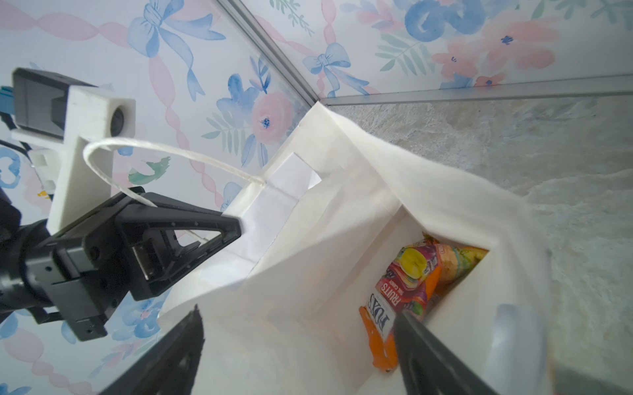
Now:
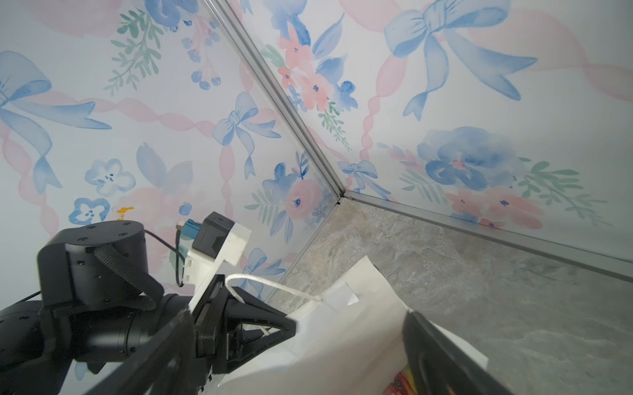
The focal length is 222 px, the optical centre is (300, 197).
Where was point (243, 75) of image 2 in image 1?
out of view
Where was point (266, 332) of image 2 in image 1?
[203, 240]
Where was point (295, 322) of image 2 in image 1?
[237, 219]
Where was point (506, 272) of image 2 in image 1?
[507, 129]
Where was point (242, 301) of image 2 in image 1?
[153, 205]
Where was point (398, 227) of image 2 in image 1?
[380, 118]
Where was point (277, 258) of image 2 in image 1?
hidden
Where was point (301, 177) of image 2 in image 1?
[263, 90]
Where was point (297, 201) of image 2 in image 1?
[265, 122]
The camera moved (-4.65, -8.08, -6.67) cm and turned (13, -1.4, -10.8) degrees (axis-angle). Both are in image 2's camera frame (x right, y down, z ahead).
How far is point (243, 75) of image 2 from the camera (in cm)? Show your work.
Match in image 1: out of view, so can't triangulate
Estimated depth ≈ 56.3 cm
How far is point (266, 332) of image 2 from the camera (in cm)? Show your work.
Match in image 1: (203, 240)
Lens distortion: small, but non-square pixels can throw off triangulation
Estimated depth ≈ 25.0 cm
